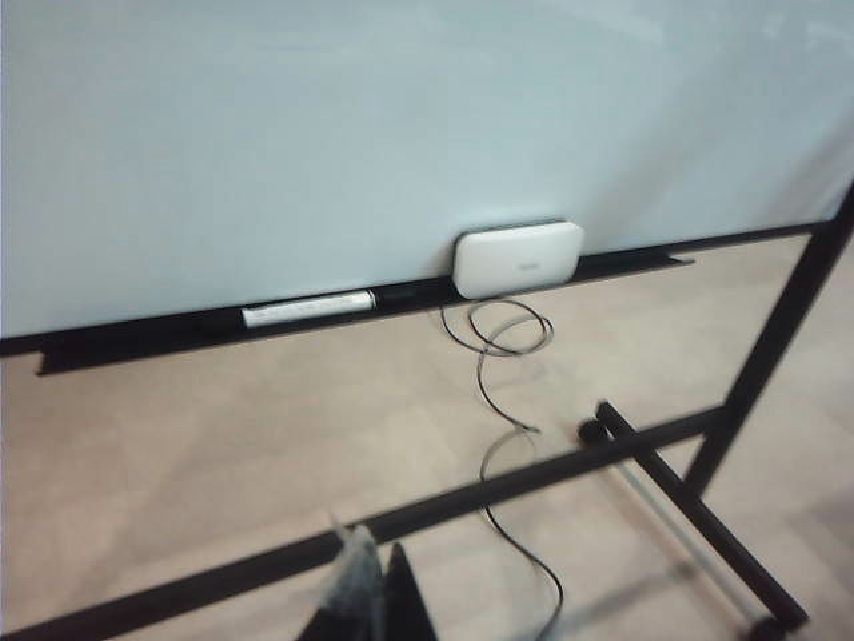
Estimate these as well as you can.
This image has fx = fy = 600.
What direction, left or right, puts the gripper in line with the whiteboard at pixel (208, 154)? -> Left
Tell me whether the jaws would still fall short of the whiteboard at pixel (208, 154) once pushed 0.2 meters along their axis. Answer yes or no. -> Yes
